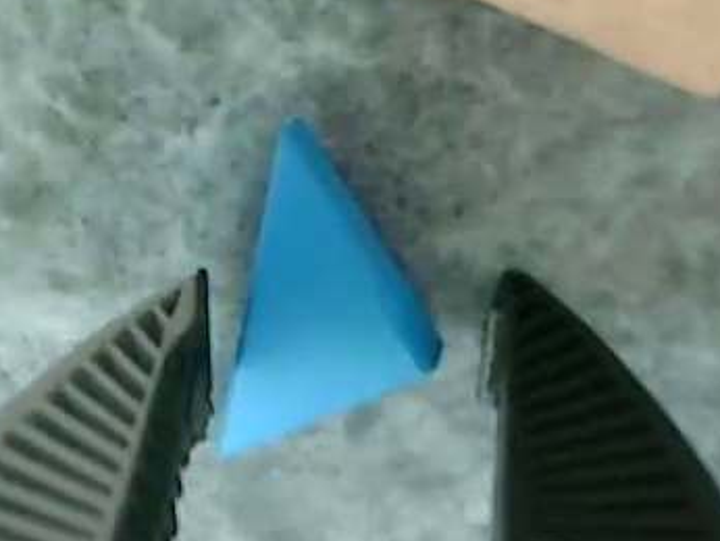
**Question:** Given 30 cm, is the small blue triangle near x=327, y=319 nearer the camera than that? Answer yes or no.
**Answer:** Yes.

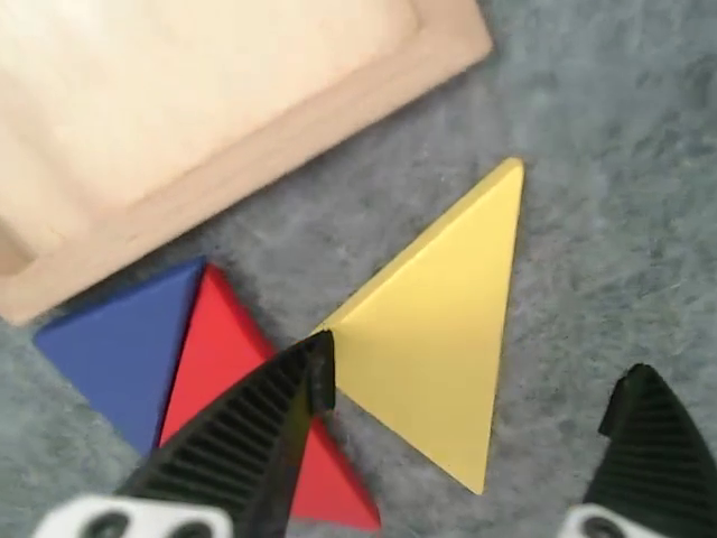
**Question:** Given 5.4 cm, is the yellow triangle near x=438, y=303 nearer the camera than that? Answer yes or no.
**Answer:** No.

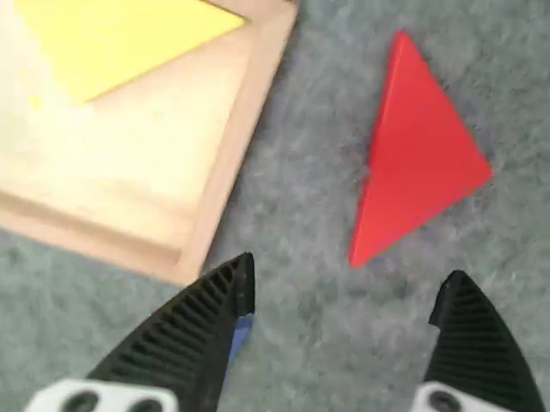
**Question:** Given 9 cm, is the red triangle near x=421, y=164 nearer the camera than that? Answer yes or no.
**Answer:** No.

